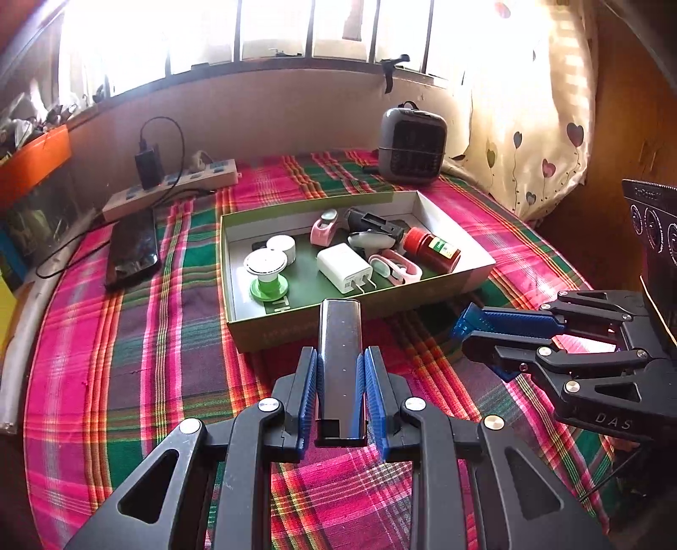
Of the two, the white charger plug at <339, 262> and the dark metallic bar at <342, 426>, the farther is the white charger plug.
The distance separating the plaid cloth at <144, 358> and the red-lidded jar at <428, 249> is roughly 27.5 centimetres.
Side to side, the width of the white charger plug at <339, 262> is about 4.6 centimetres.
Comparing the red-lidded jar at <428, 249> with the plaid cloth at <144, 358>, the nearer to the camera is the plaid cloth.
